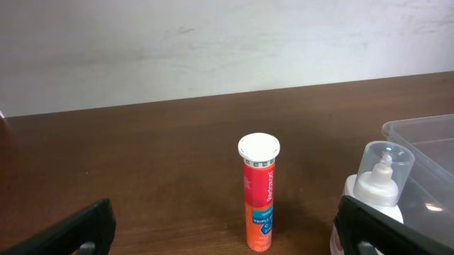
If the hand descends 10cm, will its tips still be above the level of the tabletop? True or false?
true
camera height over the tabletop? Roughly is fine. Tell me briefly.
It's 25cm up.
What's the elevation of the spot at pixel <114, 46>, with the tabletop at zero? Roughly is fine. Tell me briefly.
It's 15cm up.
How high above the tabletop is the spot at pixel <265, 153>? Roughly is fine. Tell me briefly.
It's 14cm up.
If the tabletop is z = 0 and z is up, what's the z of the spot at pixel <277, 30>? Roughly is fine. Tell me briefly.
It's 15cm up.
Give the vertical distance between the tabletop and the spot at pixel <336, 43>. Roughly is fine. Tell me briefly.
Its height is 11cm.
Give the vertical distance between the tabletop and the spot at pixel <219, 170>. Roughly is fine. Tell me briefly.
It's 0cm up.
